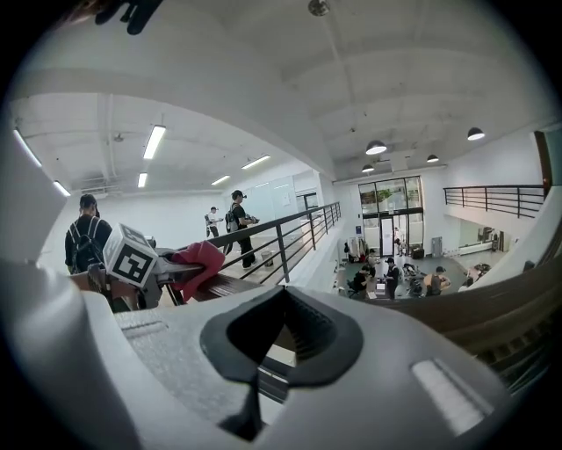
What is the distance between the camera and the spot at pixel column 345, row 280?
5.40 meters from the camera.
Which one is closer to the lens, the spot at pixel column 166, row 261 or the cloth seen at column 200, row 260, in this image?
The spot at pixel column 166, row 261 sits closer.
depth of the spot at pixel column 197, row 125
About 2.53 meters.
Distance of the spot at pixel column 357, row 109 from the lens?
Somewhere near 2.74 meters.
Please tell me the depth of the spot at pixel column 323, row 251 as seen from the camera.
2.60 meters or so.
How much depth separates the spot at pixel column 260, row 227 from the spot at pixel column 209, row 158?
About 3.10 meters further away.
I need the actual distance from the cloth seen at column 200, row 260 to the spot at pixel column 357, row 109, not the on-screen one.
About 4.56 meters, straight-line.
